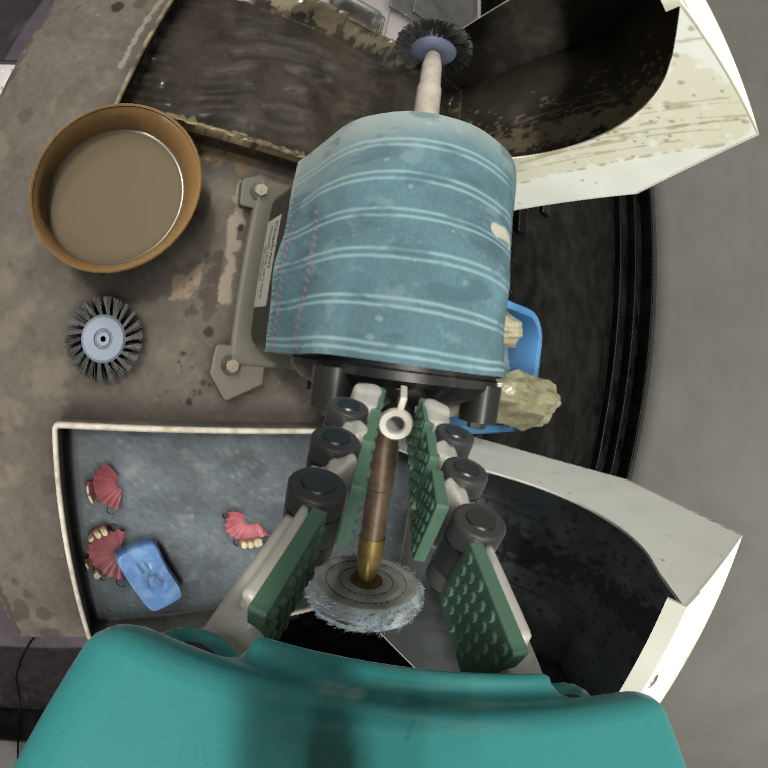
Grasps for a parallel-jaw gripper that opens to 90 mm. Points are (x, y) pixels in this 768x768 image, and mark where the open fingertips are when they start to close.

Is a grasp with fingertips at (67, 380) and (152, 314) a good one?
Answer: Yes

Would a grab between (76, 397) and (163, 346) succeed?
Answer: No

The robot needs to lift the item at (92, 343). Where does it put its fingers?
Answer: [[56, 360], [151, 315]]

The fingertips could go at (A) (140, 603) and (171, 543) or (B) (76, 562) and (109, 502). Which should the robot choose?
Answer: A

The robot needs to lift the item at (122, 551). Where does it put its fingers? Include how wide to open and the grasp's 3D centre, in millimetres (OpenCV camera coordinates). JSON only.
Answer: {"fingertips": [[118, 594], [163, 527]], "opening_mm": 83, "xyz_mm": [-205, 150, 256]}

